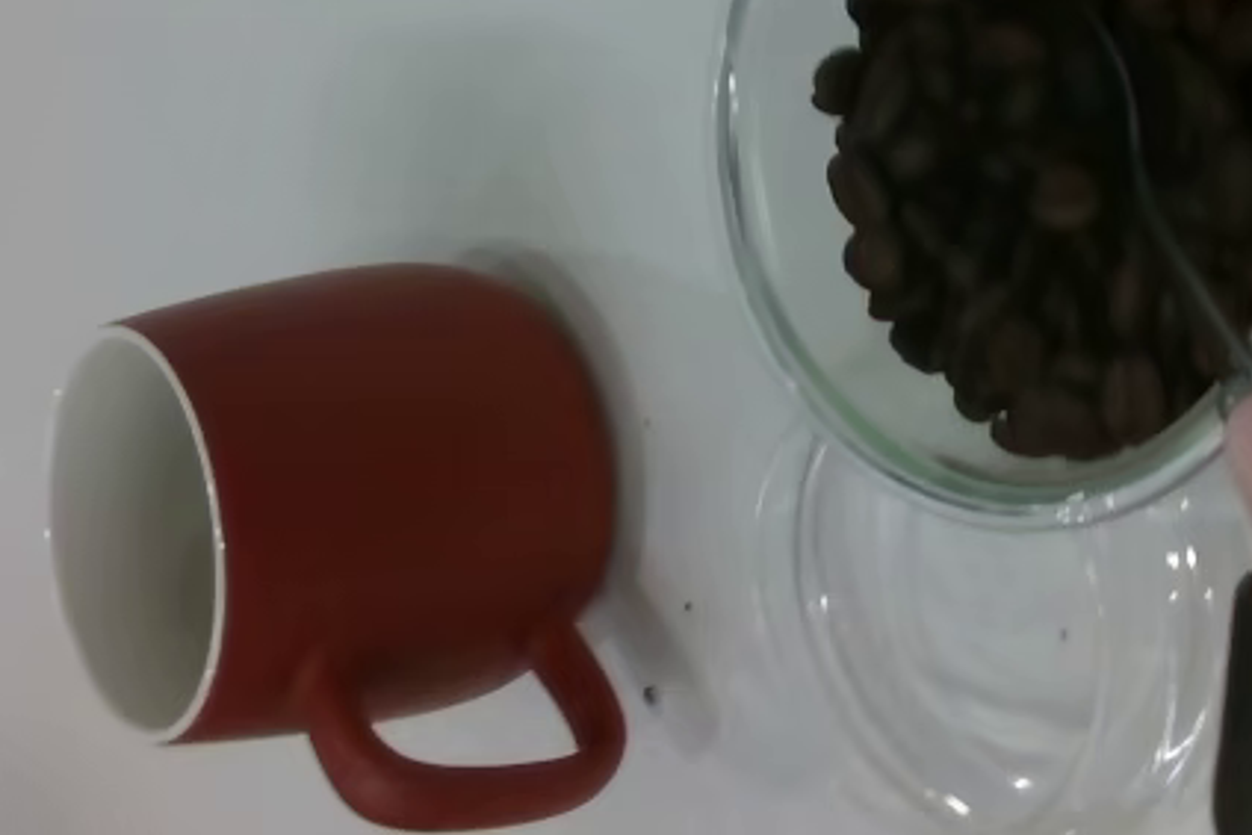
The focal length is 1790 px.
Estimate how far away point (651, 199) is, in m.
0.358
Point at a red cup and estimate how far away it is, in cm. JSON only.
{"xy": [338, 500], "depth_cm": 32.1}
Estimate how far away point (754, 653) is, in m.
0.343
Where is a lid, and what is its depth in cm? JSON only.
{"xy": [1020, 683], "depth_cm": 29.5}
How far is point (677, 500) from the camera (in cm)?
35.7
